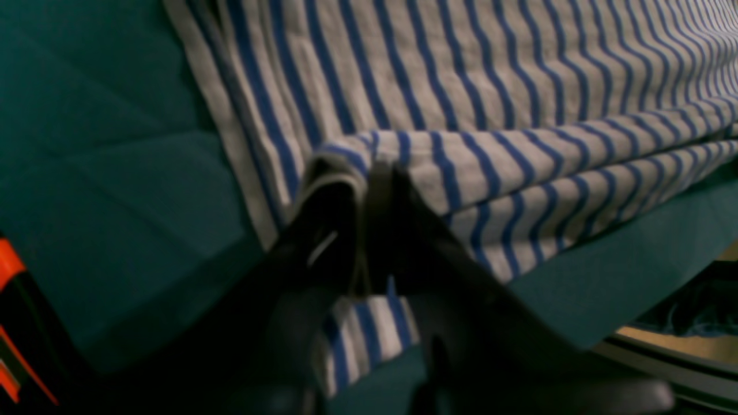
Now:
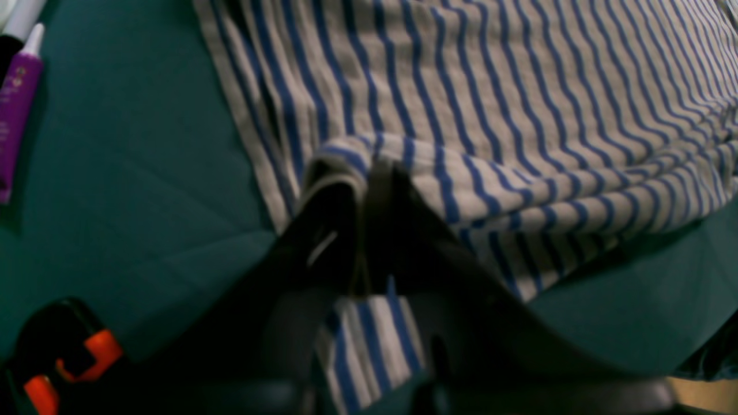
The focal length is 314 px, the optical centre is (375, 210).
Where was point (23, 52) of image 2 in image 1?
out of view
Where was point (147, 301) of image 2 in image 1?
[50, 215]
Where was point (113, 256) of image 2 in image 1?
[0, 157]
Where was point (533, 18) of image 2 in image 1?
out of view
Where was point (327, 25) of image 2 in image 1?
out of view
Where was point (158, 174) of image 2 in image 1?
[56, 53]
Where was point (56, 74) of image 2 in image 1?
out of view
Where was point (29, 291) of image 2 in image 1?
out of view
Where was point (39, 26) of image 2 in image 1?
out of view
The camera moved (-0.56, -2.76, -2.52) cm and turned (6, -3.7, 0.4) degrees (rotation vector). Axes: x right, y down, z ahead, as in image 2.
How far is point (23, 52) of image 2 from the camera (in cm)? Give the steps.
Same point in image 1: out of view, so can't triangulate
Estimated depth ≈ 13.9 cm
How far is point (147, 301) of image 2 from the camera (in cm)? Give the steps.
Same point in image 1: (50, 215)
Lens distortion: small
With the camera's turn undone = (50, 215) rotated by (-6, 3.7, -0.4) degrees = (87, 249)
Shift in x = 87 - 147 = -60 px
Pixels from centre = 87 - 375 = -288 px
Depth = (focal length × move right - pixels from centre × move ahead) / shift = (314 × (-0.56) - (-288) × (-2.52)) / (-60) = (-175.84 - 725.76) / (-60) = -901.6 / (-60) = 15.0 cm
